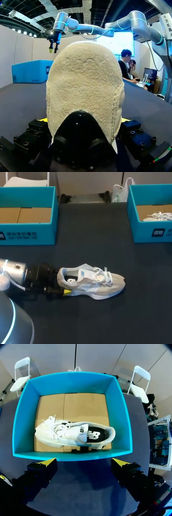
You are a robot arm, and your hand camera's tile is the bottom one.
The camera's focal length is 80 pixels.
The white shoe @ (72, 435) appears at a camera distance of 21 centimetres.
The width across the white shoe @ (72, 435) works out to 7 centimetres.
